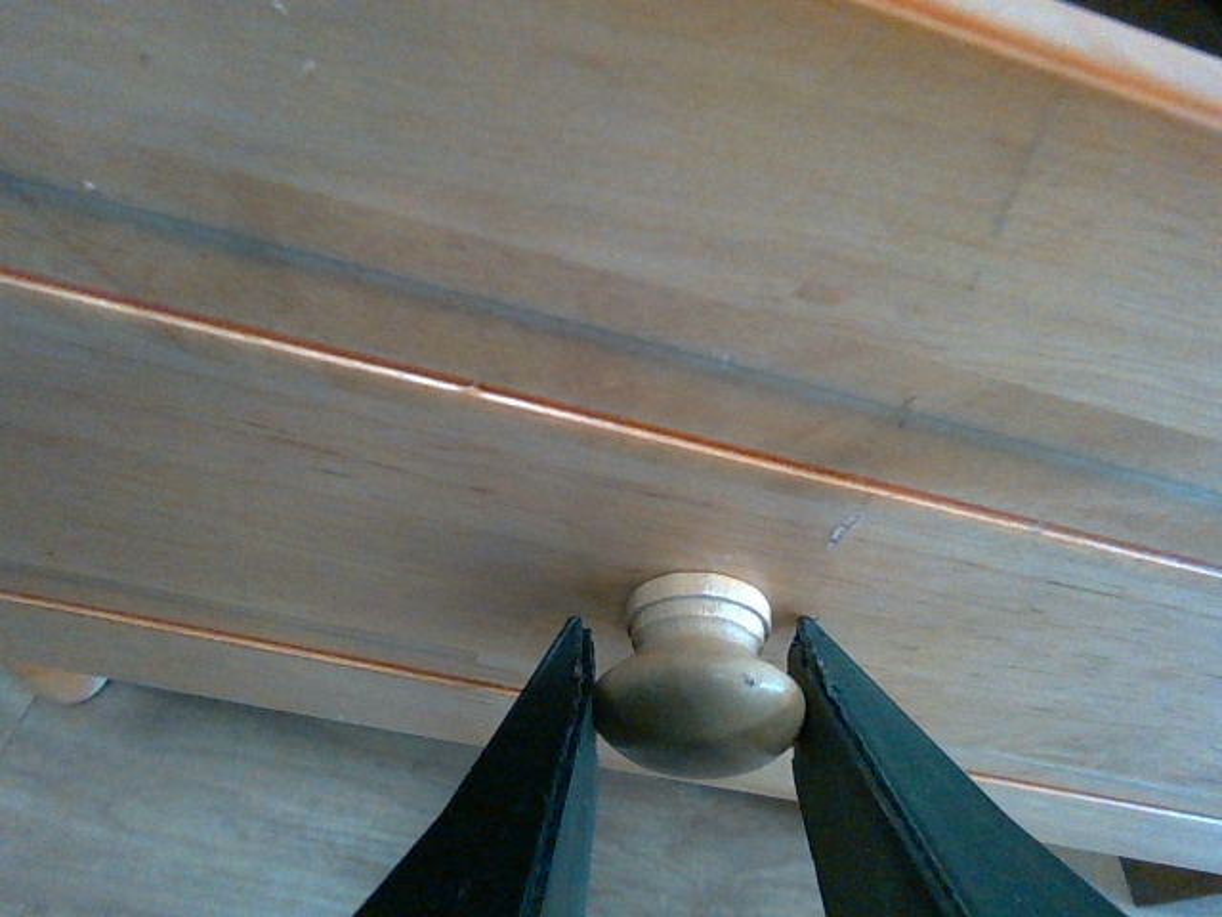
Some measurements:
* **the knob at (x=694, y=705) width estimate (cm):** 2.0
